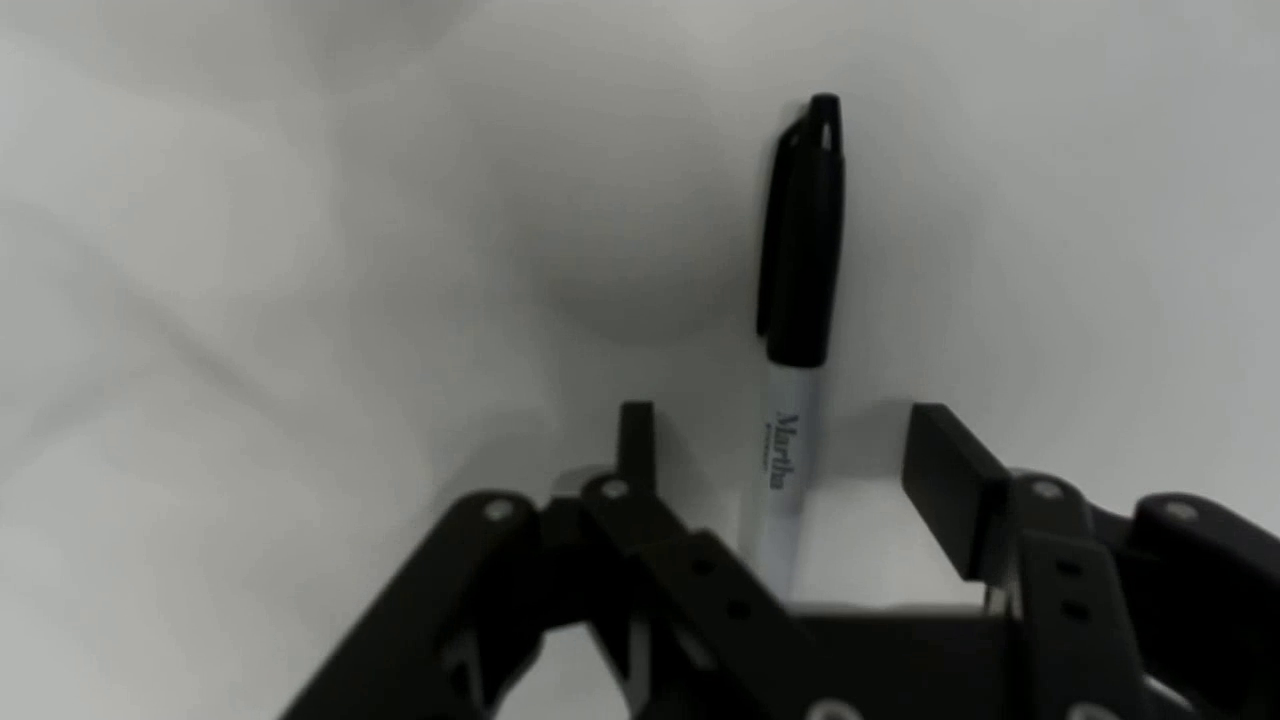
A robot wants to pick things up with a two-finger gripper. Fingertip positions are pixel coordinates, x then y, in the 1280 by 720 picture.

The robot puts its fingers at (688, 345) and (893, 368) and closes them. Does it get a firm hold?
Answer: Yes

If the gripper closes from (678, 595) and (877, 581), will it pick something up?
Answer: No

